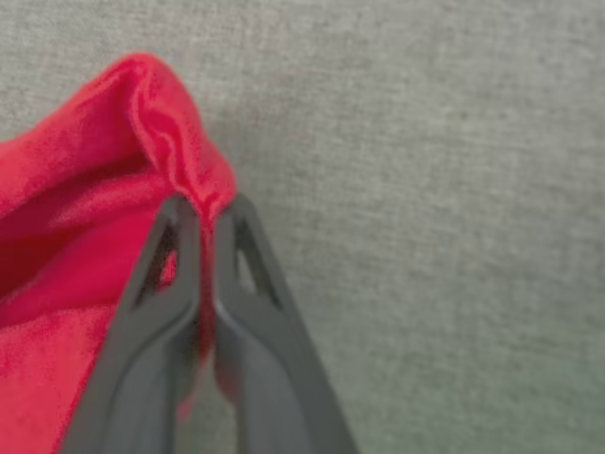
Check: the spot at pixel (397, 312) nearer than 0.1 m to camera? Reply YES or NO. NO.
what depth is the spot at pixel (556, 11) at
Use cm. 14.1 cm.
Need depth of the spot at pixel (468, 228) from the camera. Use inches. 5.1 in.
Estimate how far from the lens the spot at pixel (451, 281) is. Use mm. 126 mm.
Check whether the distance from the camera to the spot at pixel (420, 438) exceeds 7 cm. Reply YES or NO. YES.
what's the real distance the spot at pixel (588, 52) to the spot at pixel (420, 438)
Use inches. 3.3 in.
